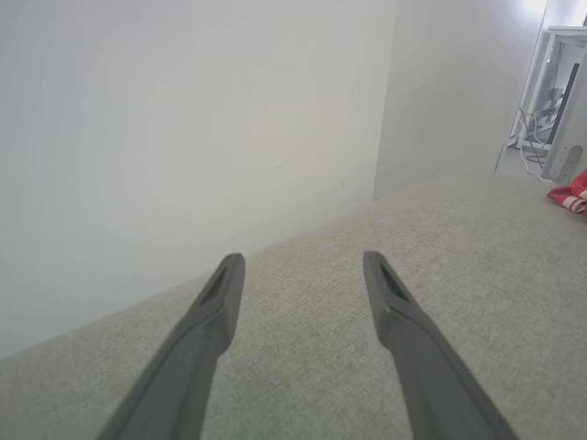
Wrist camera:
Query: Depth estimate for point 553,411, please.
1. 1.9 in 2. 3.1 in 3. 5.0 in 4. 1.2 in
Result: 3
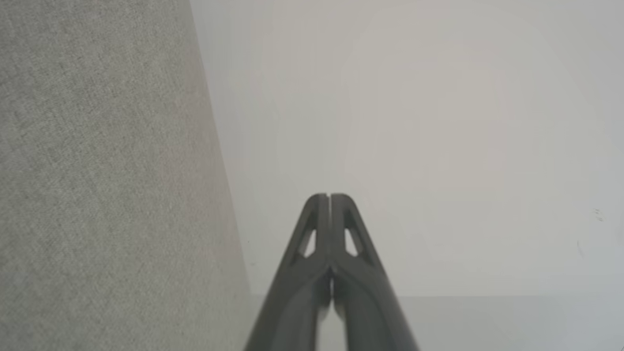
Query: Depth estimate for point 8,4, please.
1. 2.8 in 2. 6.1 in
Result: 2
